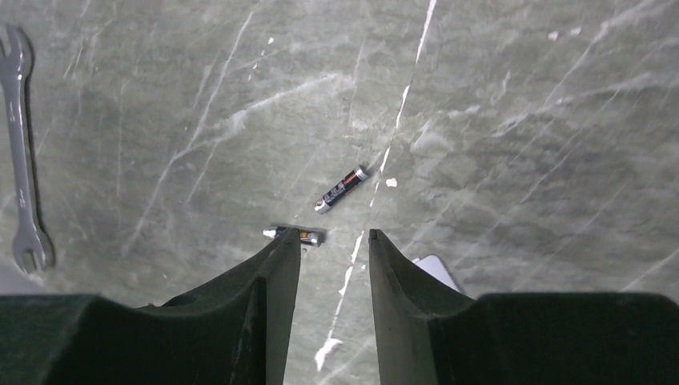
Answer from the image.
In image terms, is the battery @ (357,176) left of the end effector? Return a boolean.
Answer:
false
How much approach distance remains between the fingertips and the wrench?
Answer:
The forward offset of the wrench from the gripper's fingertips along the gripper's pointing direction is 9.1 centimeters.
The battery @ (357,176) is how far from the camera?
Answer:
The camera sees the battery @ (357,176) at a depth of 22.3 centimeters.
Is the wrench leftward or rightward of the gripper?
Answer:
To center on the wrench, the arm must translate left.
